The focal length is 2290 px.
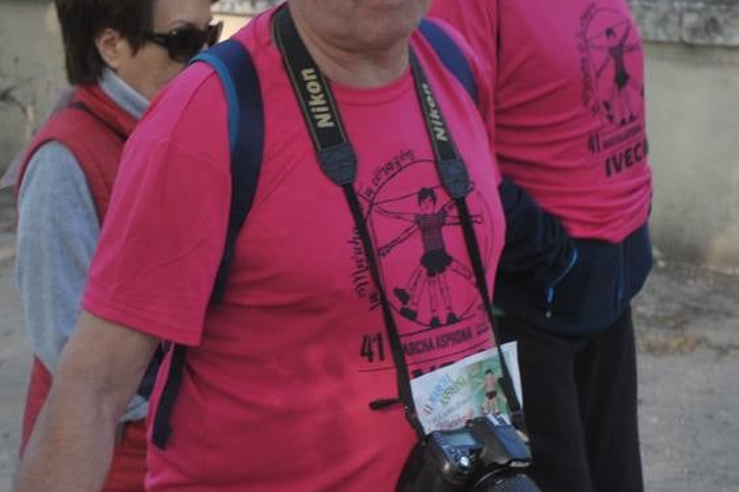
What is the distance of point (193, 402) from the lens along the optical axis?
299 cm

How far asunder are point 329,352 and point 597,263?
120 cm

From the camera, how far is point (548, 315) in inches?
155

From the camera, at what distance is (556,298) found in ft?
12.9

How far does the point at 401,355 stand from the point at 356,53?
0.41m

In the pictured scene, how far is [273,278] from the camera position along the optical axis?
290cm

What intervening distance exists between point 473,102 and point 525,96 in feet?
2.35

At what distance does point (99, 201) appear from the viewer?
11.9ft

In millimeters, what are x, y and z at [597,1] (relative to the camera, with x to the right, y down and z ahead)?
(399, -429, 4109)

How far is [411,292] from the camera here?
295 centimetres

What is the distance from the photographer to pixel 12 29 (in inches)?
381

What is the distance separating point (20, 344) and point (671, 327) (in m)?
2.18

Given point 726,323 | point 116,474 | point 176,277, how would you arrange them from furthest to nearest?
1. point 726,323
2. point 116,474
3. point 176,277

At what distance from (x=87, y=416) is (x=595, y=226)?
1.39m

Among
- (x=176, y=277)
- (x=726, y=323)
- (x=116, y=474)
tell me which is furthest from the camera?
(x=726, y=323)

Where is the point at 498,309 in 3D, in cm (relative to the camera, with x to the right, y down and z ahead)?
(22, 11, 391)

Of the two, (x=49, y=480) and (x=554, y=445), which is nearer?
(x=49, y=480)

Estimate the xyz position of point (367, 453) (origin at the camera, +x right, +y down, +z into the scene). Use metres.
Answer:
(0.00, 0.27, 2.93)

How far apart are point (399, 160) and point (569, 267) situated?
2.85ft

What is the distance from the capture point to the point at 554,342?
3.96m

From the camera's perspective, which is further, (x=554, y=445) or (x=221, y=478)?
(x=554, y=445)

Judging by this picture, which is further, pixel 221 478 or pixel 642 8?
pixel 642 8

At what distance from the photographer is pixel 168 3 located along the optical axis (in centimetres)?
383
